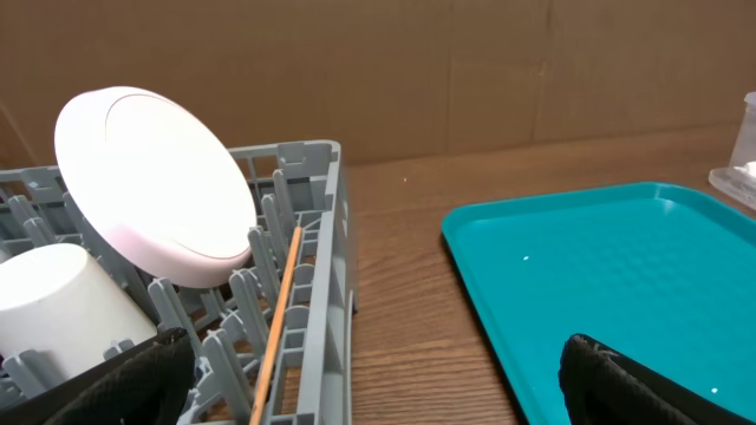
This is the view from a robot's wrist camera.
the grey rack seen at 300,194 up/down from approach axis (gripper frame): Down: 10.6 cm
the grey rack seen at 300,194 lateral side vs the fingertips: Left
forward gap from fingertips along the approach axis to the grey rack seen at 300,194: 34.4 cm
